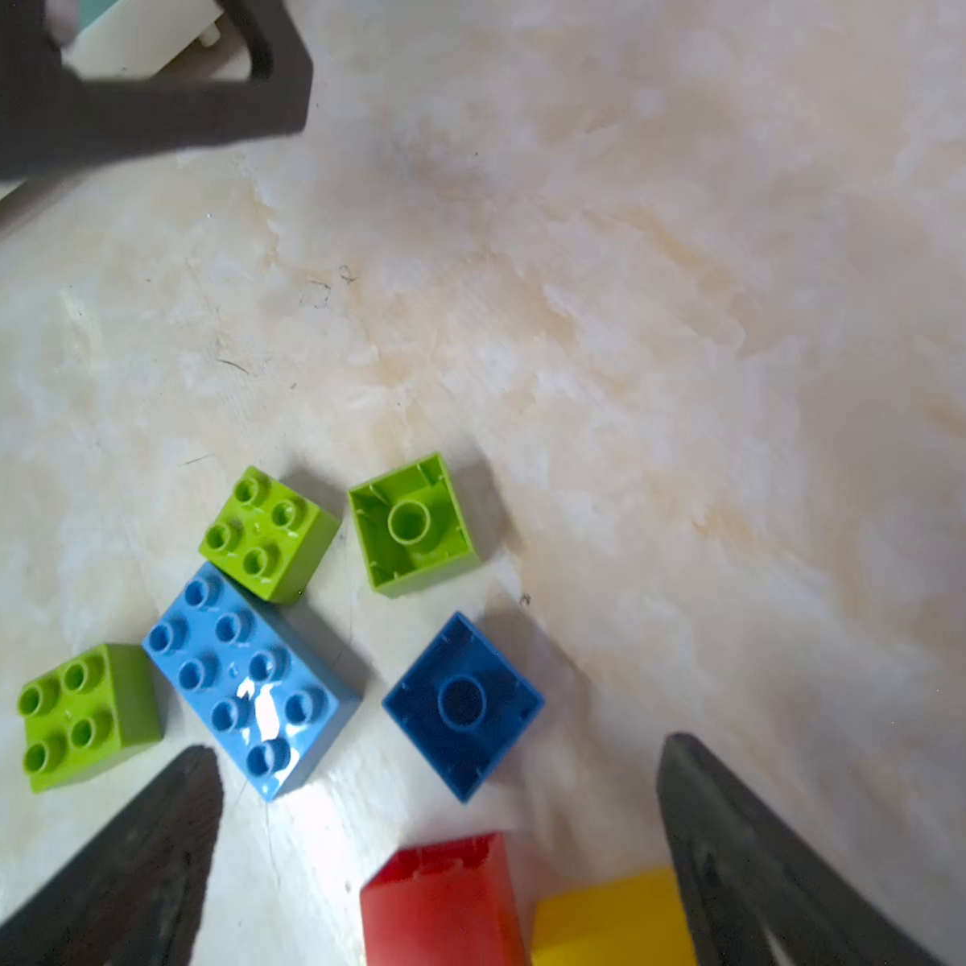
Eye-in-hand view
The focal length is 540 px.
If you index the photo as a matrix with rows counted from the top, does the upturned dark-blue square at x=464, y=708 sit in an earlier row than the red brick at x=439, y=897?
Options: no | yes
=> yes
If the picture loses rows of pixels from its bottom, does the red brick at x=439, y=897 outlast the long light-blue brick at x=253, y=677?
Options: no | yes
=> no
If you swept your gaze across the photo from one side edge to the other, which edge, right or left, should you start from to reach the long light-blue brick at x=253, y=677 as early as possible?
Options: right | left
=> left
If the arms must not cross, with one working from the image's left and the other from its right, which object goes to the left arm, the long light-blue brick at x=253, y=677 or the upturned dark-blue square at x=464, y=708?
Options: the long light-blue brick | the upturned dark-blue square
=> the long light-blue brick
If the column index for the red brick at x=439, y=897 were accidentally copied from the yellow brick at x=613, y=917, would it be too small or too large, with columns numbered left to right?
Options: too large | too small
=> too large
A caption banner slides in from one edge of the photo. From which edge, top or bottom, must it come to cover the yellow brick at x=613, y=917 before the long light-blue brick at x=253, y=677?
Options: top | bottom
=> bottom
